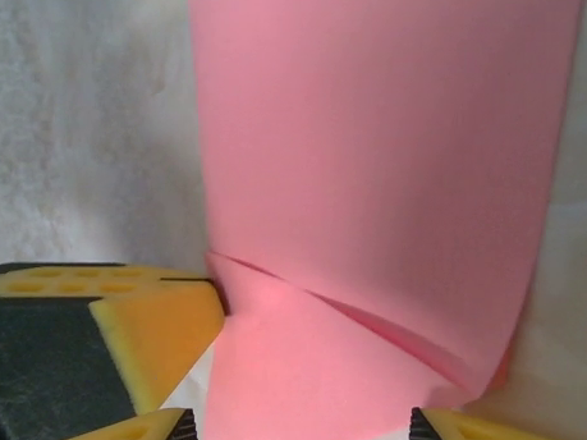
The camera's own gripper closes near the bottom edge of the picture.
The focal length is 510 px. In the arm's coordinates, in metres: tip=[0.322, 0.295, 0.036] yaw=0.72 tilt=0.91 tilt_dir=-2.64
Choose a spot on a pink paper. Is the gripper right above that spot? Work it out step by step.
Pink paper: at (381, 69)
Where the gripper would land: (394, 385)
Gap right in the picture ≈ -0.006 m
Gap up in the picture ≈ 0.065 m
Picture right, in the arm's axes = (cos(yaw), sin(yaw)) = (cos(0.72), sin(0.72)) = (0.752, 0.659)
Picture up, in the arm's axes = (-sin(yaw), cos(yaw)) = (-0.659, 0.752)
Move = gap right * picture right + gap up * picture up = -0.006 * (0.752, 0.659) + 0.065 * (-0.659, 0.752) = (-0.047, 0.045) m
New position = tip + move = (0.322, 0.295) + (-0.047, 0.045) = (0.275, 0.340) m
Distance to move = sqrt((-0.047)^2 + 0.045^2) = 0.065 m
Lined up (within 0.02 m)? 0.065 >= 0.02, so no
